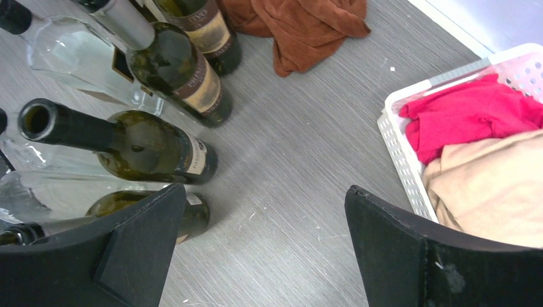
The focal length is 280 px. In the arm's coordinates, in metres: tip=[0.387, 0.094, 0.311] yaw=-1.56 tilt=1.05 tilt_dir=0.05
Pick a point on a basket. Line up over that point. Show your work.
Basket: at (517, 63)
Going straight down, the gripper lands at: (279, 199)
Offset right in the picture ≈ 0.320 m
Offset up in the picture ≈ 0.176 m
Picture right, in the arm's axes = (cos(yaw), sin(yaw)) = (cos(-1.56), sin(-1.56)) = (0.011, -1.000)
Picture up, in the arm's axes = (-sin(yaw), cos(yaw)) = (1.000, 0.011)
Move = offset right × picture right + offset up × picture up = 0.320 × (0.011, -1.000) + 0.176 × (1.000, 0.011) = (0.180, -0.318) m
Target = tip + move = (0.387, 0.094) + (0.180, -0.318) = (0.567, -0.224) m
Length of the move = √(0.180² + (-0.318)²) = 0.365 m
Lined up already (within 0.02 m)? 0.365 ≥ 0.02, so no
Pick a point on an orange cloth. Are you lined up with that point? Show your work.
Orange cloth: at (310, 25)
Going straight down, the gripper lands at: (279, 199)
Offset right in the picture ≈ 0.053 m
Offset up in the picture ≈ 0.274 m
Picture right, in the arm's axes = (cos(yaw), sin(yaw)) = (cos(-1.56), sin(-1.56)) = (0.011, -1.000)
Picture up, in the arm's axes = (-sin(yaw), cos(yaw)) = (1.000, 0.011)
Move = offset right × picture right + offset up × picture up = 0.053 × (0.011, -1.000) + 0.274 × (1.000, 0.011) = (0.275, -0.050) m
Target = tip + move = (0.387, 0.094) + (0.275, -0.050) = (0.662, 0.044) m
Length of the move = √(0.275² + (-0.050)²) = 0.280 m
Lined up (within 0.02 m)? 0.280 ≥ 0.02, so no
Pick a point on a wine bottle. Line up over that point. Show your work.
Wine bottle: at (146, 150)
Going straight down, the gripper lands at: (279, 199)
Offset right in the picture ≈ -0.122 m
Offset up in the picture ≈ 0.043 m
Picture right, in the arm's axes = (cos(yaw), sin(yaw)) = (cos(-1.56), sin(-1.56)) = (0.011, -1.000)
Picture up, in the arm's axes = (-sin(yaw), cos(yaw)) = (1.000, 0.011)
Move = offset right × picture right + offset up × picture up = -0.122 × (0.011, -1.000) + 0.043 × (1.000, 0.011) = (0.042, 0.122) m
Target = tip + move = (0.387, 0.094) + (0.042, 0.122) = (0.429, 0.216) m
Length of the move = √(0.042² + 0.122²) = 0.129 m
Lined up already (within 0.02 m)? 0.129 ≥ 0.02, so no
